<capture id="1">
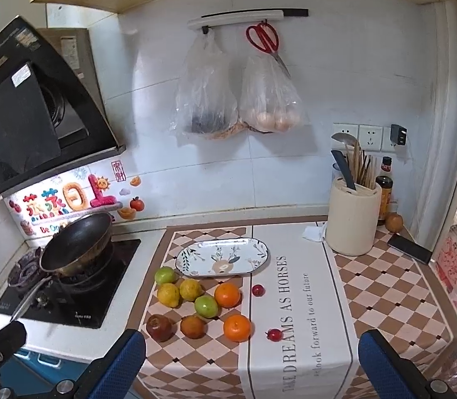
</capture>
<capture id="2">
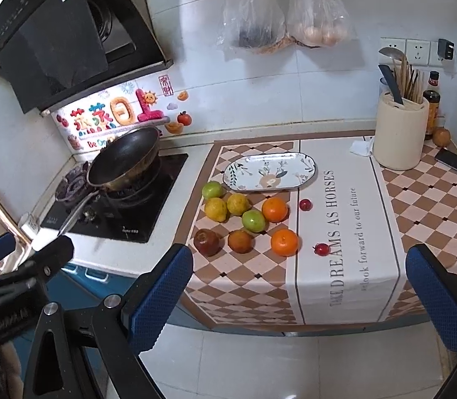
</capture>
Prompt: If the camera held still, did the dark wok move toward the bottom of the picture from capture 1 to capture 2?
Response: no

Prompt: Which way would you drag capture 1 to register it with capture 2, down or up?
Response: up

